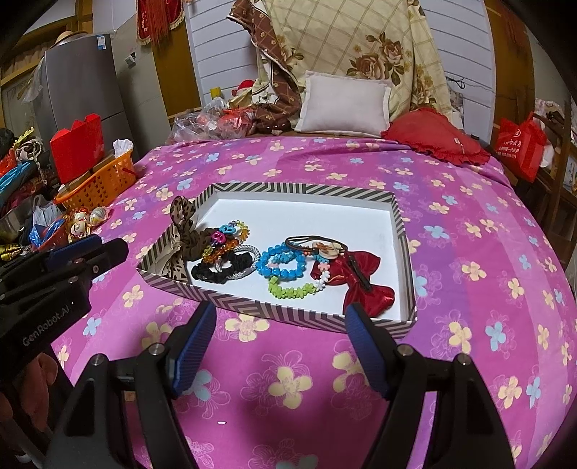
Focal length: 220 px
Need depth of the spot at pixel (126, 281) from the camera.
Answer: Around 28.6 cm.
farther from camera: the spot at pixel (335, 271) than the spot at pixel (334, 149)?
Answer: No.
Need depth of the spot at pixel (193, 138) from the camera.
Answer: Around 86.9 cm.
